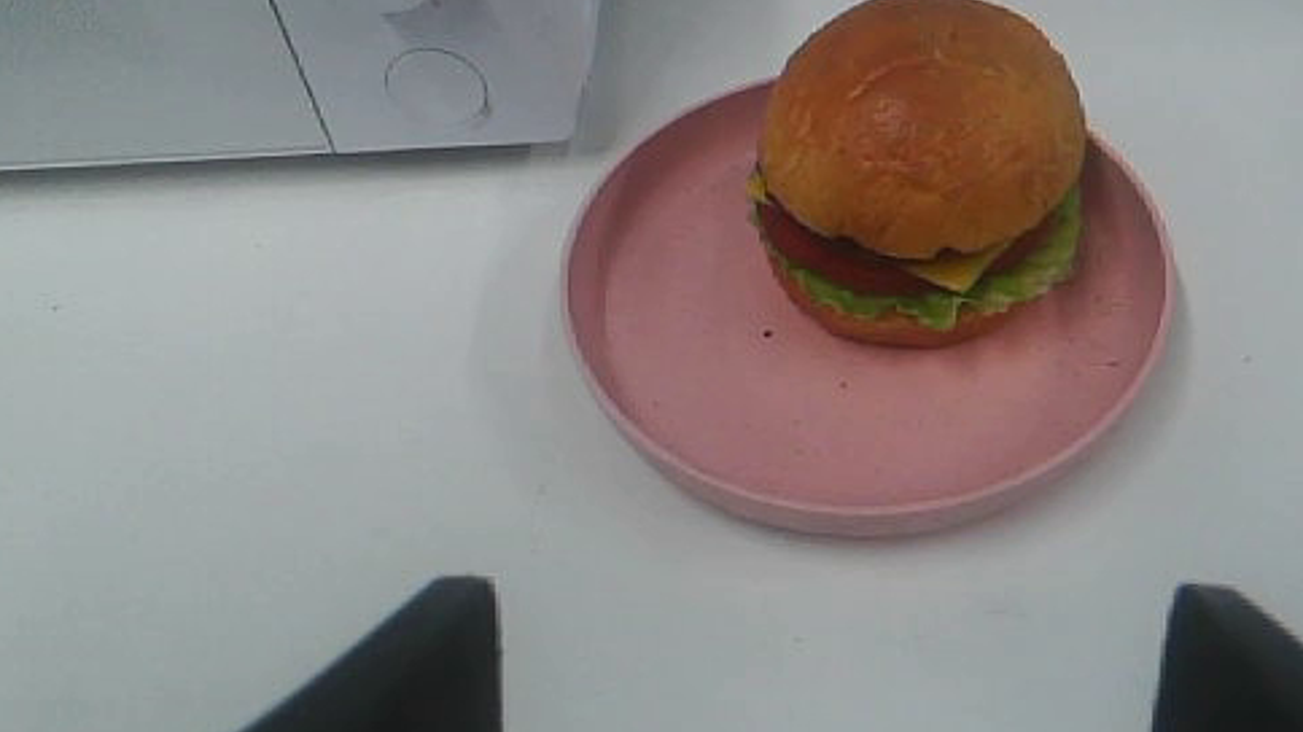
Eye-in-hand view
Operator: If you stood opposite the camera facing the lens, which side is the burger on, right or left?
Robot: left
Operator: If this photo were printed on thin paper and viewed through the back against a light, would the round button seen at <434, 87> appear to the right or left of the burger?
Robot: right
Operator: Which way should the gripper drift, left or right, to steer clear of the round button seen at <434, 87>?
Robot: right
Operator: Would the burger fit inside a box that only just holds the round button seen at <434, 87>?
Robot: no
